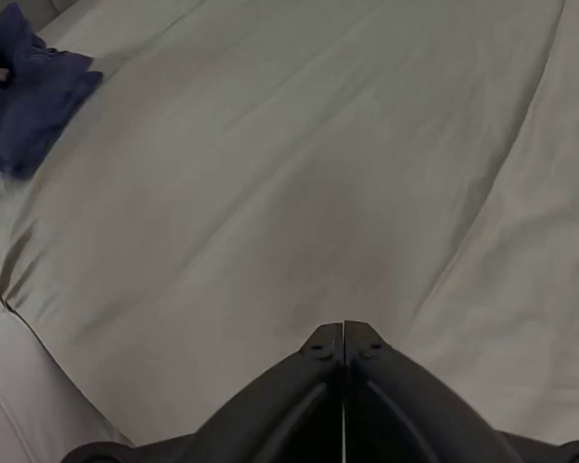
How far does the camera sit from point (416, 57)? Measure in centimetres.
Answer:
31.1 cm.
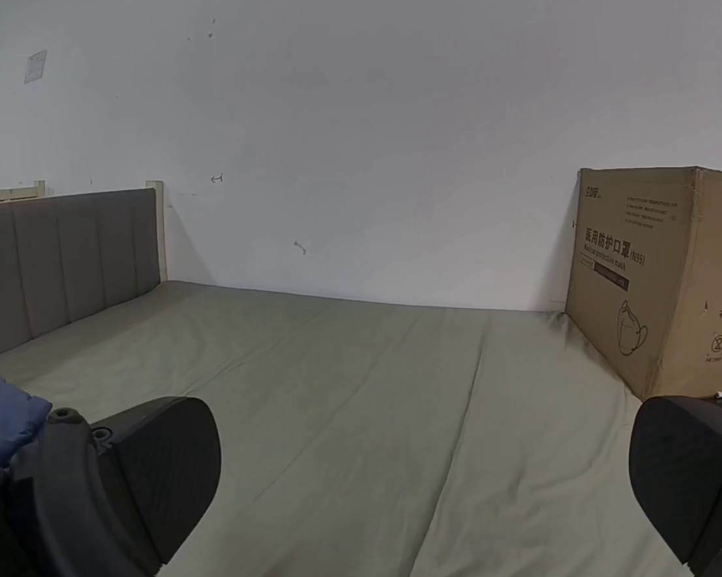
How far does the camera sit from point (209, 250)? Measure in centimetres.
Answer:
132.9 cm.
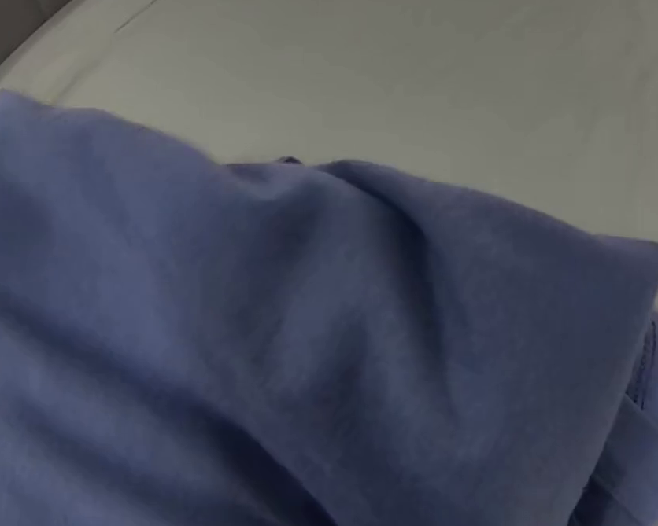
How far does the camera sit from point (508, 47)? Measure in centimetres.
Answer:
18.7 cm.
